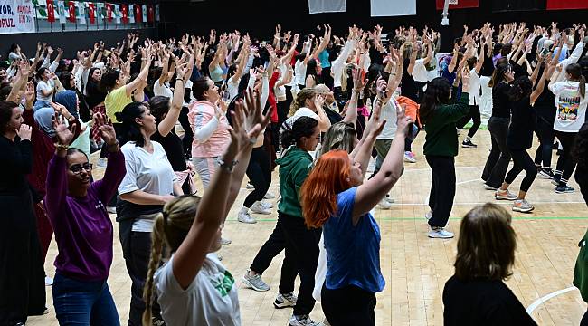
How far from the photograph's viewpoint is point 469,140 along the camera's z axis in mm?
12289

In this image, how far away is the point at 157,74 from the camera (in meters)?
9.97

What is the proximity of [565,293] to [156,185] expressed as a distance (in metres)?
3.35

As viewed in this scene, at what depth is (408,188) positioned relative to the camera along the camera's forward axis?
970cm

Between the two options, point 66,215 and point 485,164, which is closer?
point 66,215

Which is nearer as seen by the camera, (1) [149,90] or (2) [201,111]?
(2) [201,111]

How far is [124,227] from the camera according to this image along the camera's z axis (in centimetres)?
484

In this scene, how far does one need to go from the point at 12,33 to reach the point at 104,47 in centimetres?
489

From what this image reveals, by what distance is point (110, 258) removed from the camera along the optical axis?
4.10m

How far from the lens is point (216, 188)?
8.29 feet

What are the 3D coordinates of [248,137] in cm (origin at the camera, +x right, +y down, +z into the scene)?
(-17, -9, 270)

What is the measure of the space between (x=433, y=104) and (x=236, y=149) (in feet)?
16.2

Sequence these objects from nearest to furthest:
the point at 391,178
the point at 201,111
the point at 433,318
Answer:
1. the point at 391,178
2. the point at 433,318
3. the point at 201,111

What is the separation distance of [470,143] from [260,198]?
546cm

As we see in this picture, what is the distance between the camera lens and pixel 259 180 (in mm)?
7824

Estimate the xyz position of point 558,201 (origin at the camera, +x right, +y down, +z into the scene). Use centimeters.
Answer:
(313, 45, 882)

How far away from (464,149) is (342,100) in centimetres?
226

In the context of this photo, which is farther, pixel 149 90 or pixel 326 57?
pixel 326 57

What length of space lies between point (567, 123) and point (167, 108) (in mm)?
5061

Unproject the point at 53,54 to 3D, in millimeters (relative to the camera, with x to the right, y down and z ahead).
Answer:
(-6045, -2721, 18781)

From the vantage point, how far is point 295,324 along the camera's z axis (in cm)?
538

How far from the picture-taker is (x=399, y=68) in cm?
744

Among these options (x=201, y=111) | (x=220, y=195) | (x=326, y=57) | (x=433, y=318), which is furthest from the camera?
(x=326, y=57)
